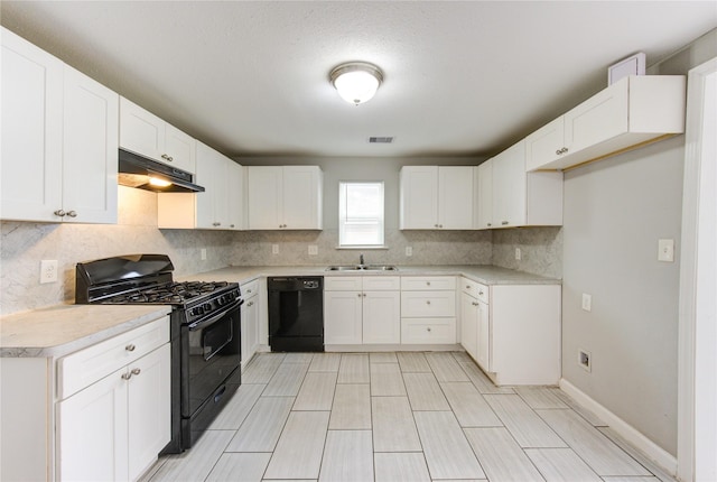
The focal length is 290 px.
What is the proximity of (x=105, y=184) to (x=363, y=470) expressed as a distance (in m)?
2.19

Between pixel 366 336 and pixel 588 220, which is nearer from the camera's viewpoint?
pixel 588 220

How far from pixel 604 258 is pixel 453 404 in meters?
1.56

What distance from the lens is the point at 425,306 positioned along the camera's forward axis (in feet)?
10.8

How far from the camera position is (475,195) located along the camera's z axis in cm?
369

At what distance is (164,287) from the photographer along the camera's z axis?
90.7 inches

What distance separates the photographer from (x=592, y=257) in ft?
7.31

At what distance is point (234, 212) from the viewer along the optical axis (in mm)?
3400

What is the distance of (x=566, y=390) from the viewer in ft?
8.10

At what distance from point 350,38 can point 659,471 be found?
2932 mm

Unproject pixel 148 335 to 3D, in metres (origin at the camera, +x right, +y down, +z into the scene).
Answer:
(-1.12, 0.51, 1.57)

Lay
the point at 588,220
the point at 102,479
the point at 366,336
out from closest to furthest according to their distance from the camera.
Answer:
1. the point at 102,479
2. the point at 588,220
3. the point at 366,336

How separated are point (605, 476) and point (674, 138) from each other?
1889mm

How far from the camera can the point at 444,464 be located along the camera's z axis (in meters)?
1.70

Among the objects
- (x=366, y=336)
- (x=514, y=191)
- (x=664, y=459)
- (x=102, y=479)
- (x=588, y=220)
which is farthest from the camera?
(x=366, y=336)

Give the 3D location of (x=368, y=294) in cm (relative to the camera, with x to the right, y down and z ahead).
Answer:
(11, 60, 331)

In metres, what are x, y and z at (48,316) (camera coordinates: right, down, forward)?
(-1.56, 0.38, 1.48)

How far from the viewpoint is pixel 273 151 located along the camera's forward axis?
369 centimetres

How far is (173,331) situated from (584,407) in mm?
2982

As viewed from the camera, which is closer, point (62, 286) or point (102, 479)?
point (102, 479)

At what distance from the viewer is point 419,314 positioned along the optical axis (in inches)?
130

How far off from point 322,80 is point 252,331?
2.46 metres

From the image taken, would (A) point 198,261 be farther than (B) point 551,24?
Yes
